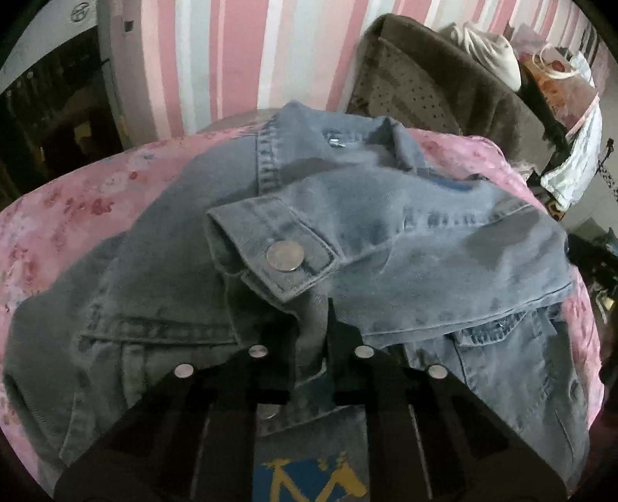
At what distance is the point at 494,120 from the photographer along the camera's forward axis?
13.26 inches

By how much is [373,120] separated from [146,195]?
258 millimetres

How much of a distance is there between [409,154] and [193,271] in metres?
0.215

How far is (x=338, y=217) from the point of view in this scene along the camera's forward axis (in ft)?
0.395

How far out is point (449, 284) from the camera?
5.09 inches

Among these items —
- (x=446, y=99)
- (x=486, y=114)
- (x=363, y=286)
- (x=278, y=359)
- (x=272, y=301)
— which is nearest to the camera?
(x=278, y=359)

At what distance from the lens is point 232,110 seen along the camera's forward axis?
61.7cm

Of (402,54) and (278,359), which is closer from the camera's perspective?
(278,359)

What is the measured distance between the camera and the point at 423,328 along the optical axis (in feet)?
0.394

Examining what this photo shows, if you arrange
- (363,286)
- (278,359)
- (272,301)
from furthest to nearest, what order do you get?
1. (363,286)
2. (272,301)
3. (278,359)

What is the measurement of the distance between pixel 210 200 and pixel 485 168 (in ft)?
1.331

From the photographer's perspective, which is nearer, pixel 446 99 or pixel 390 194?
pixel 390 194

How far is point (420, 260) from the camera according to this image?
13.5 cm

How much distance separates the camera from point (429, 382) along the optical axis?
59mm

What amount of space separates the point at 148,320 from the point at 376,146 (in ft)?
0.847

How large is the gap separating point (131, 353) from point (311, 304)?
0.308 feet

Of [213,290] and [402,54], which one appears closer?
[213,290]

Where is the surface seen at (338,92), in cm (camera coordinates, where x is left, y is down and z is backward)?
(-10.1, -53.3, -67.5)

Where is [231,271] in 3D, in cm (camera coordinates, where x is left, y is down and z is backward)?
(3.4, 0.9, -10.1)

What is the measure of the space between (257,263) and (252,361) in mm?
40

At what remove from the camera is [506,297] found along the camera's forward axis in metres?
0.123

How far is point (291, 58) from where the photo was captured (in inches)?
20.64

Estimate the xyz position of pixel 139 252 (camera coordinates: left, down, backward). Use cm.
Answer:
(8.8, 0.1, -10.2)
